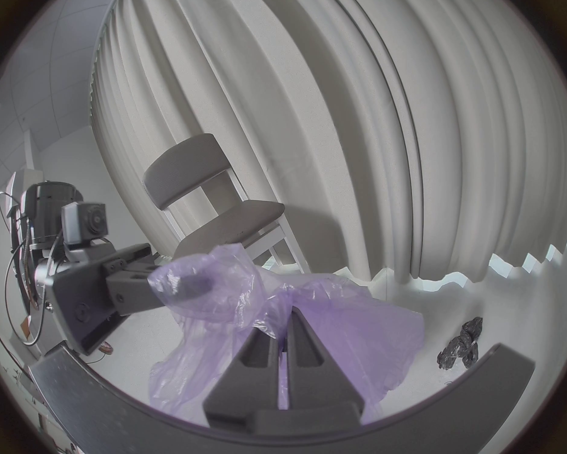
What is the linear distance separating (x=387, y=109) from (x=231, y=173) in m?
0.64

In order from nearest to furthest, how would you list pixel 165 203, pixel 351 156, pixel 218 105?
pixel 351 156 → pixel 218 105 → pixel 165 203

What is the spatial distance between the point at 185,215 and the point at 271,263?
2.074 feet

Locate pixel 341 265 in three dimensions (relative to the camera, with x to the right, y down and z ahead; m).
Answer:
(0.259, 0.172, 0.662)

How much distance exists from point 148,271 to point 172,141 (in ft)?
2.93

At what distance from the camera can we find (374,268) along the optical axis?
535 mm

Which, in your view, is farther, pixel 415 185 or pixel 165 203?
pixel 165 203

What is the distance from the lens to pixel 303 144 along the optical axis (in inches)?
17.58

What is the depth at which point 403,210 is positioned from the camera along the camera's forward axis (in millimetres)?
353

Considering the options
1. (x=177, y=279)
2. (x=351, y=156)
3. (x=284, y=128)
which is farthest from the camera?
(x=284, y=128)

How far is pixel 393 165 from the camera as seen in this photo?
0.999 ft

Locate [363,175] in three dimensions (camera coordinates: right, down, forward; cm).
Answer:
(22.1, -14.1, 39.3)

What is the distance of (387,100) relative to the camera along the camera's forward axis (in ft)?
0.76

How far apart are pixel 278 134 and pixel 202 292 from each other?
46.3cm

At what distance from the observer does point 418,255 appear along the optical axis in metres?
0.40

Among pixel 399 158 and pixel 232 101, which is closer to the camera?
pixel 399 158

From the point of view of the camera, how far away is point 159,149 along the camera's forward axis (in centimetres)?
66.6

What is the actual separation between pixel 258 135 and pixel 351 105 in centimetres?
26.9

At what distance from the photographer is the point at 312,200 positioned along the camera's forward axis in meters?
0.52

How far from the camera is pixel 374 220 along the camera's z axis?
18.03 inches

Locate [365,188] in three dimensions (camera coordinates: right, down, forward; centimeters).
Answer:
(23.4, -11.0, 40.8)

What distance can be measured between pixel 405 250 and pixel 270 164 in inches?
19.44
